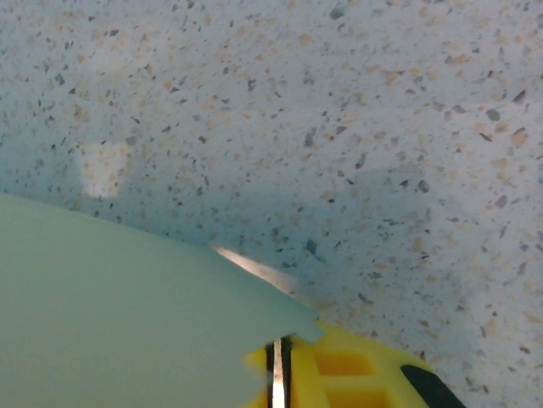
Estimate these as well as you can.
Measured from the camera, pixel [165, 58] sits behind pixel [326, 393] by 2.2 inches.
Measured from the camera, pixel [56, 17] sits behind pixel [258, 235] by 0.8 inches.
The camera is separated from pixel [301, 182] by 3.9 inches.
The distance from the camera to pixel [308, 165] is 3.9 inches.
Measured from the camera, pixel [182, 25] is 4.3 inches away.
